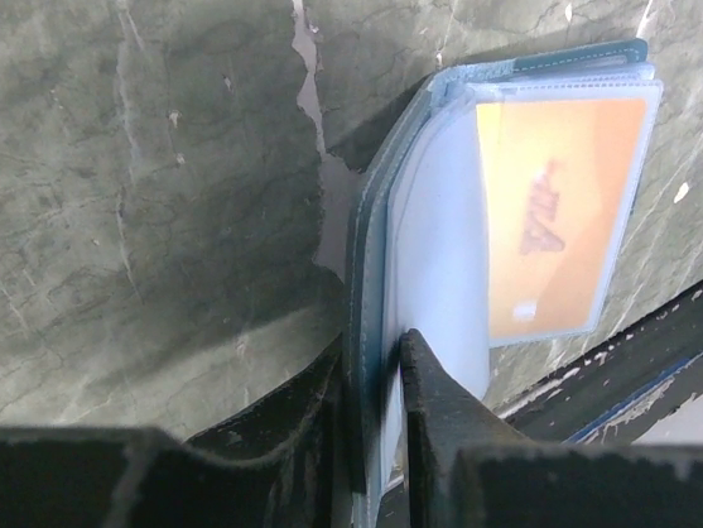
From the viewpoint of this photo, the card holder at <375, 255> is 12.3 cm away.
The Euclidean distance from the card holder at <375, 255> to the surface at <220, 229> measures 3.9 cm.
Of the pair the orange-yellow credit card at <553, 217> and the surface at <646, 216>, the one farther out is the surface at <646, 216>.
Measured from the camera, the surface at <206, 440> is 7.8 cm away.
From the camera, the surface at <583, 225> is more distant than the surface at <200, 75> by 5.8 cm.
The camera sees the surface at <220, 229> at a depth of 13.5 cm.
